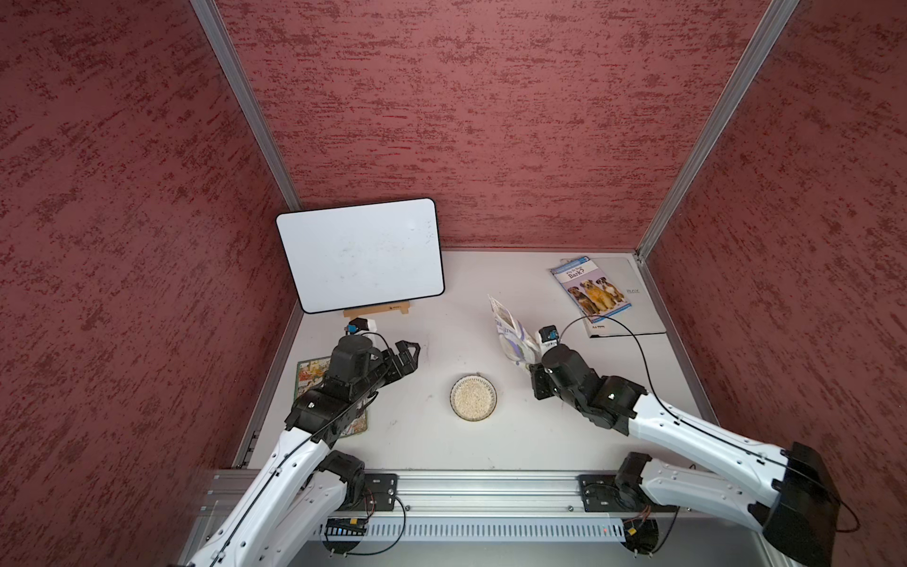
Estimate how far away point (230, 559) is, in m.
0.401
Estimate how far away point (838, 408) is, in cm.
61.7
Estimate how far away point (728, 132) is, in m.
0.881
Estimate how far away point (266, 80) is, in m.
0.837
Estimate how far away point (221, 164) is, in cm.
79.1
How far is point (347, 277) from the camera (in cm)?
96.9
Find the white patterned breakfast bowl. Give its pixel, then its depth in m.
(474, 398), 0.839 m
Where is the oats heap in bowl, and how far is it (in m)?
(473, 398), 0.839 m
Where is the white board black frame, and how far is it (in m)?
(342, 257), 0.946 m
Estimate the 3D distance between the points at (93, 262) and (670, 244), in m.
1.384
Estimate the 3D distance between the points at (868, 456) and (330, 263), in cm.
115.4
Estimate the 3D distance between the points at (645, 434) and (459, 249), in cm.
88.0
